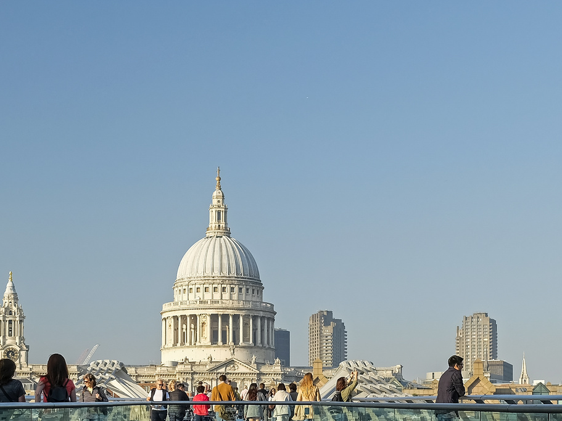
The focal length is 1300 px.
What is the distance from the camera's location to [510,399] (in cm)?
1574

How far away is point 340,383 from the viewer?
1862cm

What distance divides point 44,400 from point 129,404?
1838mm

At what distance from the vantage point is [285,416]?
18006mm

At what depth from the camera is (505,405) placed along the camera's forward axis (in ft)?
28.9

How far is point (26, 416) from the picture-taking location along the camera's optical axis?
10.5m

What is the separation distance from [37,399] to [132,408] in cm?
154

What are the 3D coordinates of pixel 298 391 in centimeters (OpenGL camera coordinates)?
(39, -412, -2954)

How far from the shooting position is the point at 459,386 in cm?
1383

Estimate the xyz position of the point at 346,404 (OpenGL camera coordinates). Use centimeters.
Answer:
(69, -206, -1388)

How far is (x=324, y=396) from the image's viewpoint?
3148 inches

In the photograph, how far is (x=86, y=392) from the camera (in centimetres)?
2002

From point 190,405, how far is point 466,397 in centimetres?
476

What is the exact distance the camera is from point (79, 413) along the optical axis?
40.4 ft

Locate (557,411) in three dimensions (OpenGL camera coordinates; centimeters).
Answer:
(163, -119, -776)
